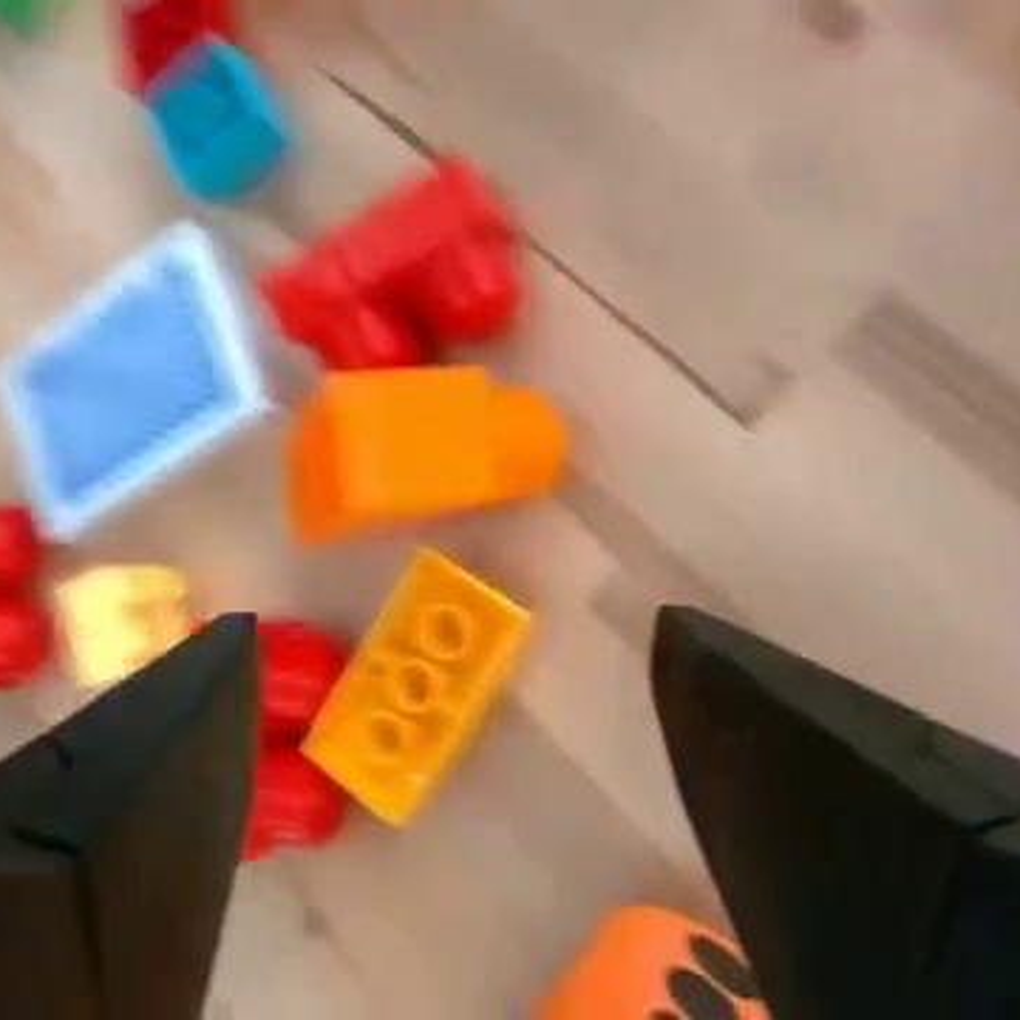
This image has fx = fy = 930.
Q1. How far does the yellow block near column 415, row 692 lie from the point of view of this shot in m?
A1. 0.232 metres

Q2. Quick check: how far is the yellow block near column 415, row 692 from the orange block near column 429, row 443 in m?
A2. 0.065 metres

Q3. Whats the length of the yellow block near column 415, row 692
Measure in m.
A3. 0.064 metres

